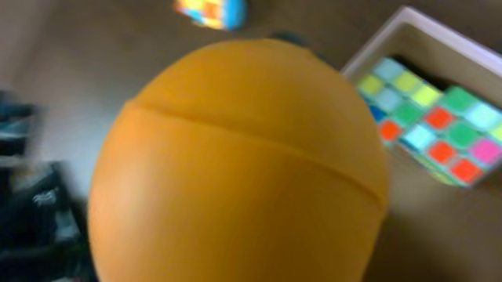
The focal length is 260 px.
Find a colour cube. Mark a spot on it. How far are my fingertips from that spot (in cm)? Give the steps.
Where the fingertips would meet: at (248, 233), depth ~ 9.5 cm
Colour cube: at (400, 95), depth ~ 21.4 cm
Ahead = object depth - fingertip depth = 21.4 - 9.5 = 11.9 cm
Right of the fingertips ~ 12.8 cm
Down from the fingertips ~ -7.3 cm
Distance = sqrt(ahead**2 + right**2 + down**2) = sqrt(11.9**2 + 12.8**2 + (-7.3)**2) = 18.9 cm
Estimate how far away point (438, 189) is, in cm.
24.0
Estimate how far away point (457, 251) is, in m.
0.228
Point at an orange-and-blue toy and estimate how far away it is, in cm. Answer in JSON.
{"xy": [216, 14], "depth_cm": 33.4}
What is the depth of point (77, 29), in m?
0.558
